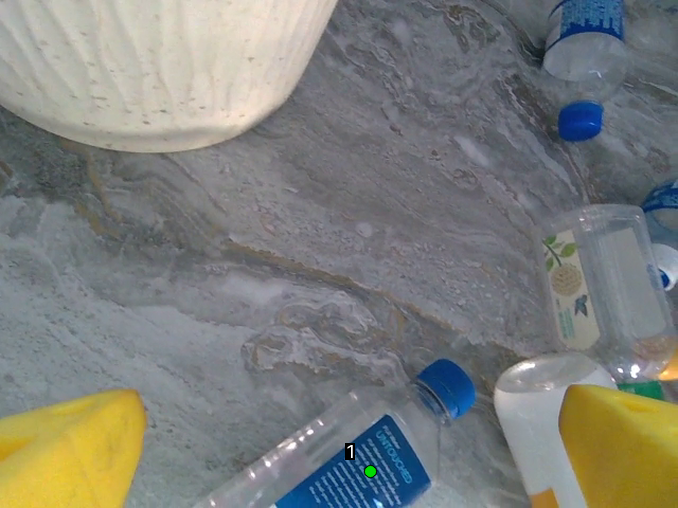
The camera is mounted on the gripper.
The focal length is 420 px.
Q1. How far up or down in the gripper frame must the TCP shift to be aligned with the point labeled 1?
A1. It's 0.094 meters down.

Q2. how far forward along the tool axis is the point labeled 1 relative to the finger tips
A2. Something like 0.055 meters.

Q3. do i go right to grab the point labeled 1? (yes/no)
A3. yes

